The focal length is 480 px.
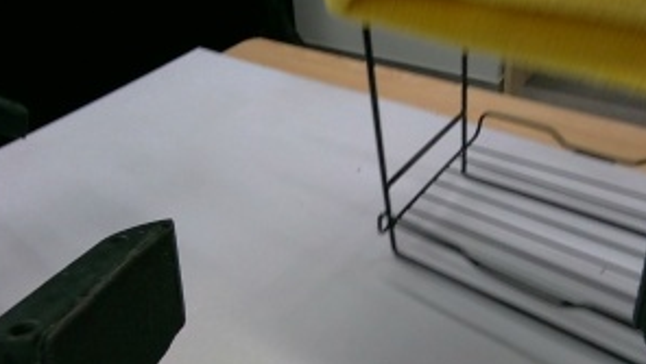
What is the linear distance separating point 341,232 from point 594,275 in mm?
182

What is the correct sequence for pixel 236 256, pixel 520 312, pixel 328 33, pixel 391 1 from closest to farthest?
pixel 391 1
pixel 520 312
pixel 236 256
pixel 328 33

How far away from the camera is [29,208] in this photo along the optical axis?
471 mm

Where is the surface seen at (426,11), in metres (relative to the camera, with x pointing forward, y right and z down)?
(0.158, 0.035, -0.057)

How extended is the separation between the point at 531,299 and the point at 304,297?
0.151 metres

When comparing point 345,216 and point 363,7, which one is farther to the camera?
point 345,216

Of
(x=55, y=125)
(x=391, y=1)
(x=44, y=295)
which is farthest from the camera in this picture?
(x=55, y=125)

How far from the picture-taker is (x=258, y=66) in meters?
0.645

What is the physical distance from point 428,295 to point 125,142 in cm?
38.8

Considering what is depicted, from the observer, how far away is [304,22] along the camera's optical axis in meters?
1.976

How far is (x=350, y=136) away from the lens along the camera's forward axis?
47.5 centimetres

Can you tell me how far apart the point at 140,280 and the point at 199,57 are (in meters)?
0.673

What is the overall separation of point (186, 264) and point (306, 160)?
0.149m

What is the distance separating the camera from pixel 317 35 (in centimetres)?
197.9

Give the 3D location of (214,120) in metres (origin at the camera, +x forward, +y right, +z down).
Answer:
(0.548, -0.120, -0.068)

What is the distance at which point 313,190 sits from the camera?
417 millimetres

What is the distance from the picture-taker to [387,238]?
1.173ft

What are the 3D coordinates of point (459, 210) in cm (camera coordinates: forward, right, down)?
(36.7, 10.8, 2.2)

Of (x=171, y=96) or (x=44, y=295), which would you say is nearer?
(x=44, y=295)

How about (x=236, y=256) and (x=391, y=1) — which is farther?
(x=236, y=256)

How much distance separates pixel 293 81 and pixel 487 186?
0.300 meters

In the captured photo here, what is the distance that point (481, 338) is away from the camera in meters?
0.277

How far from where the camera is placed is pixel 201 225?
1.332 feet
